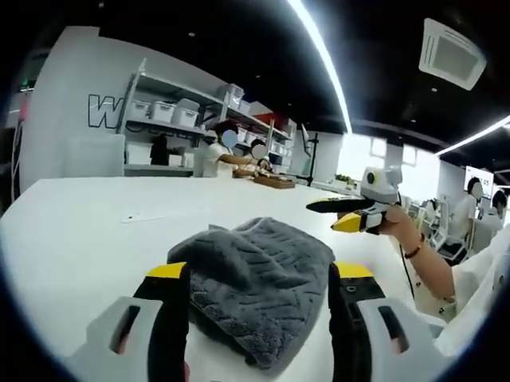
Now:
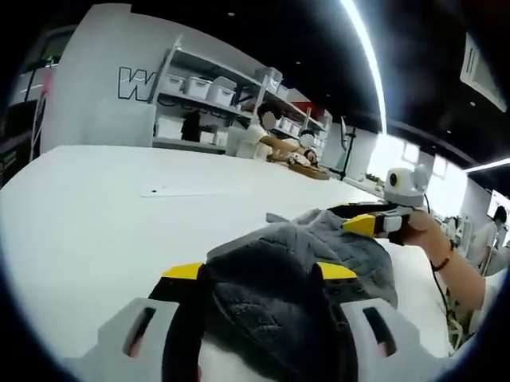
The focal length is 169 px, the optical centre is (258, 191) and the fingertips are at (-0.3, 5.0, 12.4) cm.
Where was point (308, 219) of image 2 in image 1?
[248, 226]
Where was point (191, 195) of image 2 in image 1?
[161, 217]
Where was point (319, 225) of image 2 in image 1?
[257, 230]
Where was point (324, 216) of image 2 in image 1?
[263, 222]
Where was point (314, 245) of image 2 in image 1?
[245, 247]
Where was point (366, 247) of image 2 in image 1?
[296, 243]
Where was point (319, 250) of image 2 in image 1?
[249, 251]
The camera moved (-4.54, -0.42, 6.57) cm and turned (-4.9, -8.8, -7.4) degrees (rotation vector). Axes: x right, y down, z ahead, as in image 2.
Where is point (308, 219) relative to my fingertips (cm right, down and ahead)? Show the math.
Same point in image 1: (248, 226)
Lens distortion: small
Without the rotation = (248, 226) rotated by (4.9, 8.8, 7.4) degrees = (270, 211)
Disparity in x = 270 - 308 = -38 px
Pixels from centre = 270 - 258 = 12 px
Depth = (focal length * move right - pixels from centre * move ahead) / disparity = (169 * (-4.54) - 12 * 6.57) / (-38) = (-767.26 - 78.84) / (-38) = -846.1 / (-38) = 22.3 cm
Right of the camera ≈ 7.0 cm
Down from the camera ≈ 3.8 cm
From the fingertips = (right, down, depth) - fingertips = (7.0, 3.8, 22.3) - (-0.3, 5.0, 12.4) = (7.3, -1.2, 9.9) cm
Between the fingers? no
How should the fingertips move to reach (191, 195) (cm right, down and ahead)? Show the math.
Same point in image 1: (161, 217)
Lens distortion: too large to triangulate
Depth ≈ 34.4 cm
Right of the camera ≈ -14.3 cm
Down from the camera ≈ 0.9 cm
From the fingertips = (right, down, depth) - fingertips = (-14.3, 0.9, 34.4) - (-0.3, 5.0, 12.4) = (-14.0, -4.1, 22.0) cm
Between the fingers? no
